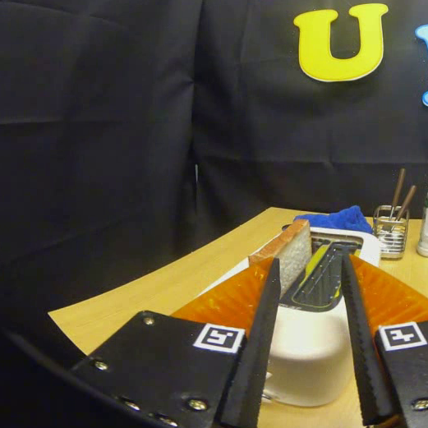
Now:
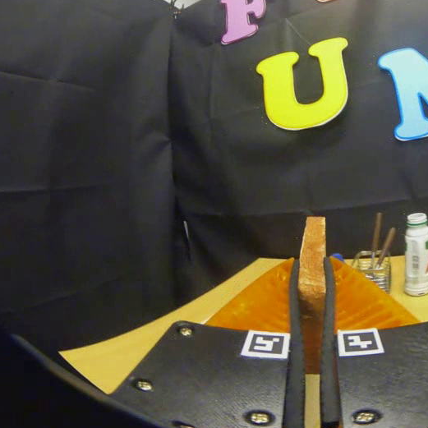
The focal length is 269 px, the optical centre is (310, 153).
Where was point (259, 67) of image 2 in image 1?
[296, 20]
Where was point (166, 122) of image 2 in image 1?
[191, 64]
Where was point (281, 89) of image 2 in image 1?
[317, 42]
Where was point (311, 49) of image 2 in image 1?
[352, 10]
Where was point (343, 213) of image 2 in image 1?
[364, 167]
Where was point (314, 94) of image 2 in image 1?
[349, 51]
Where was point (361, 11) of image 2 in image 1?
out of view
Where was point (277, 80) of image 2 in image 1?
[313, 34]
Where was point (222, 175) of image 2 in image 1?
[244, 121]
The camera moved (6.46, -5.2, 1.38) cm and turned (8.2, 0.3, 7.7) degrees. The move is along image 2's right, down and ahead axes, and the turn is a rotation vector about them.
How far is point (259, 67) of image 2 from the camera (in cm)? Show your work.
Same point in image 1: (296, 20)
Lens distortion: too large to triangulate
Estimated depth ≈ 88.3 cm
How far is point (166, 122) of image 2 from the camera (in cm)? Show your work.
Same point in image 1: (191, 64)
Lens distortion: too large to triangulate
Estimated depth ≈ 99.0 cm
